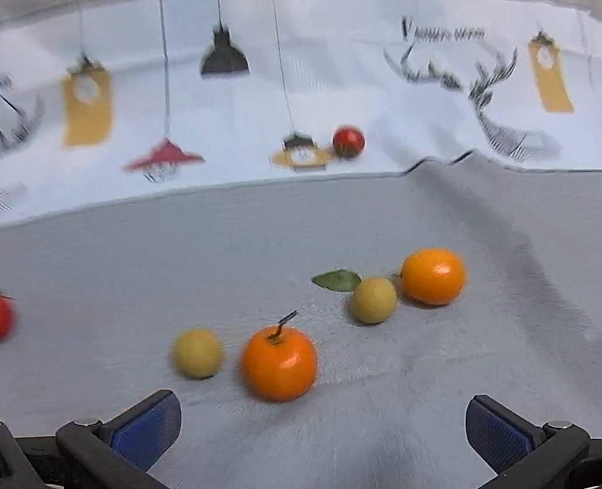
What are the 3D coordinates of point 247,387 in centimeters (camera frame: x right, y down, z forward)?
(-2.8, 7.3, 21.8)

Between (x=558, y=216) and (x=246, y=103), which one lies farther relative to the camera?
(x=246, y=103)

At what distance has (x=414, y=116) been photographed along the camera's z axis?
1.503ft

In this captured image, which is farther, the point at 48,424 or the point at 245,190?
the point at 245,190

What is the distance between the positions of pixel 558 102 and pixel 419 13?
227 millimetres

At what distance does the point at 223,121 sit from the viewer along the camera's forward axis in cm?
46.6

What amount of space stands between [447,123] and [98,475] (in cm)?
45.5

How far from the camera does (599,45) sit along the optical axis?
0.54m

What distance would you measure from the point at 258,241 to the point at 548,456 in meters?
0.27

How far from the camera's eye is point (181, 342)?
0.23 metres

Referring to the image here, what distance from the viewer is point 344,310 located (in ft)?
0.86

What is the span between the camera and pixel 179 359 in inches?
8.72

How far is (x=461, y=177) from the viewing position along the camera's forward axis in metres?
0.36

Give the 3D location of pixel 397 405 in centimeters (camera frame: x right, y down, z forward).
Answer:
(4.8, 8.0, 20.6)

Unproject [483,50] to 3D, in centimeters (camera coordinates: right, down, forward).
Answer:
(24.1, -26.9, 52.1)

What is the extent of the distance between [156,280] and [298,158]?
19.3cm

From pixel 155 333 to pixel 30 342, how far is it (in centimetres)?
9.0

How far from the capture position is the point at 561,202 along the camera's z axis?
1.174 ft

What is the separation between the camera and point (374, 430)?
0.20 metres

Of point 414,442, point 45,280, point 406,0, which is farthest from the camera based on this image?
point 406,0

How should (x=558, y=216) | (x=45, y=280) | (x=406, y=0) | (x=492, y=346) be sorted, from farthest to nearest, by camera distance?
(x=406, y=0)
(x=558, y=216)
(x=45, y=280)
(x=492, y=346)

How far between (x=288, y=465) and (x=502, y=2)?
643 millimetres

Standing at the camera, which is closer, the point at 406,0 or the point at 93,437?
the point at 93,437
